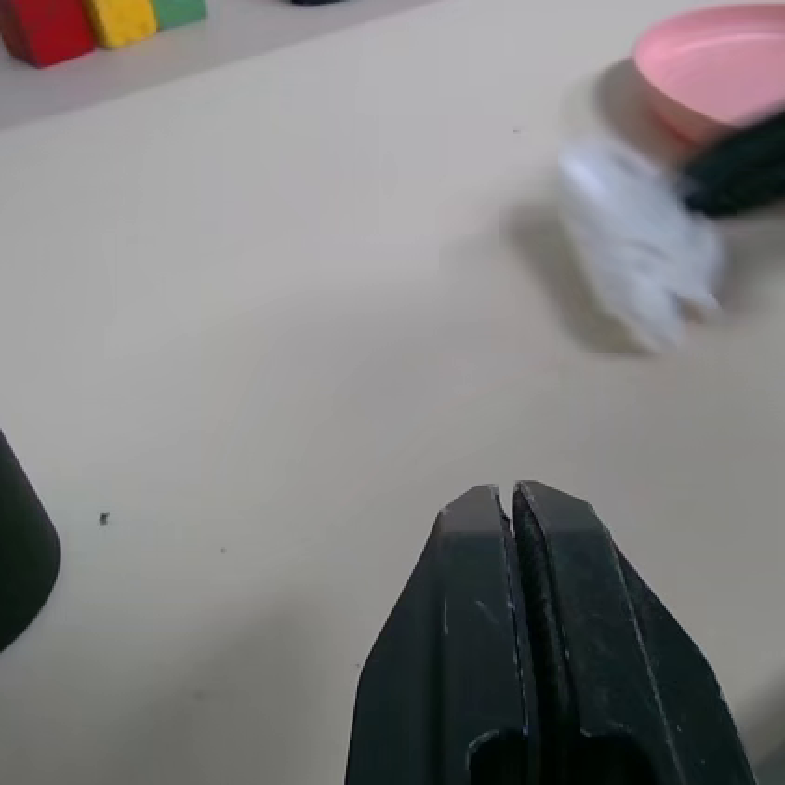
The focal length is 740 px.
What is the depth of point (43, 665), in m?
0.175
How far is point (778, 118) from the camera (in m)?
0.258
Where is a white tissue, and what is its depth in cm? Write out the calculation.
Position in the image: (651, 257)
Endpoints: (561, 162), (704, 316)
Size in pixels = sqrt((704 - 561)^2 + (316 - 162)^2) = 210 px
Physical size: about 7.8 cm
Depth = focal length * physical size / size in pixels = 740 * 7.8 / 210 = 27.5 cm
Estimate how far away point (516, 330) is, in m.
0.256
